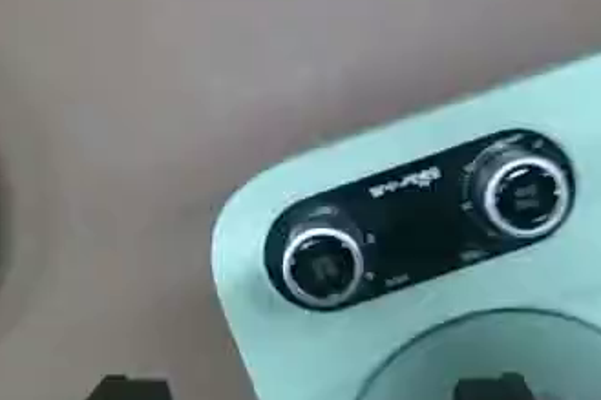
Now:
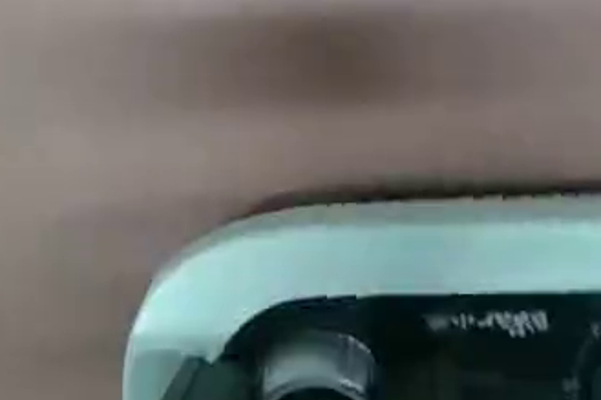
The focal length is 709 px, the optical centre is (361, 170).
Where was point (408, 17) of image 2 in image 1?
[320, 35]
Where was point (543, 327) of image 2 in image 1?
[437, 176]
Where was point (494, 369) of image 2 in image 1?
[418, 209]
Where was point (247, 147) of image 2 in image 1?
[251, 142]
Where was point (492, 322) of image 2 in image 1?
[407, 182]
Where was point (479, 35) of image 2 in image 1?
[366, 32]
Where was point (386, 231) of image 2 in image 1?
[330, 147]
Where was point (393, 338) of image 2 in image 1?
[355, 208]
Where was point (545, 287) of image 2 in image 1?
[429, 152]
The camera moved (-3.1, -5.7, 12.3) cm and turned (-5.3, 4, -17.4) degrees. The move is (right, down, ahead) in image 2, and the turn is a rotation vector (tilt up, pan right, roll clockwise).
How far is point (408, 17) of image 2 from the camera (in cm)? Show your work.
In image 1: (320, 35)
Lens distortion: small
Corrected for the turn = (320, 35) rotated by (5.3, -4, 17.4) degrees = (323, -48)
Parallax in x = 323 - 408 = -85 px
Pixels from centre = 323 - 361 = -38 px
Depth = (focal length · move right - pixels from centre · move ahead) / parallax = (709 · (-3.1) - (-38) · 12.3) / (-85) = (-2197.9 - (-467.4)) / (-85) = -1730.5 / (-85) = 20.4 cm
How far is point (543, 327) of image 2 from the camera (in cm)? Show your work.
In image 1: (437, 176)
Lens distortion: small
Corrected for the turn = (437, 176) rotated by (5.3, -4, 17.4) degrees = (393, 126)
Parallax in y = 126 - 327 = -201 px
Pixels from centre = 126 - 170 = -44 px
Depth = (focal length · move down - pixels from centre · move ahead) / parallax = (709 · (-5.7) - (-44) · 12.3) / (-201) = (-4041.3 - (-541.2)) / (-201) = -3500.1 / (-201) = 17.4 cm
